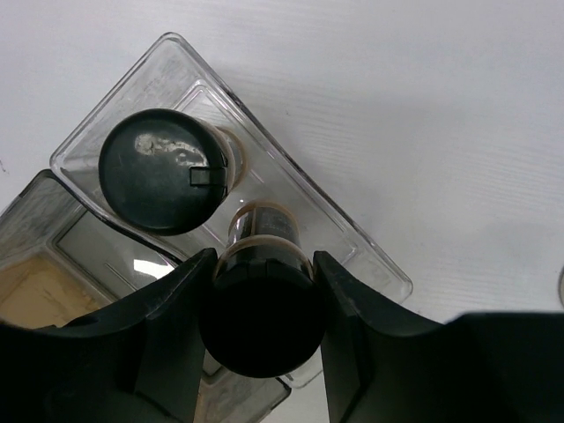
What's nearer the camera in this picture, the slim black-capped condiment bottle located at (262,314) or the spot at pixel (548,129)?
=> From the camera's viewpoint, the closer of the slim black-capped condiment bottle located at (262,314) and the spot at pixel (548,129) is the slim black-capped condiment bottle located at (262,314).
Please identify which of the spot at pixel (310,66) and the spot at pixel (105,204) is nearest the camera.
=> Of the spot at pixel (310,66) and the spot at pixel (105,204), nearest the camera position is the spot at pixel (105,204).
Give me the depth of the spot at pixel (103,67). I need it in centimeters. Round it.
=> The camera's distance to the spot at pixel (103,67) comes out to 20 cm.
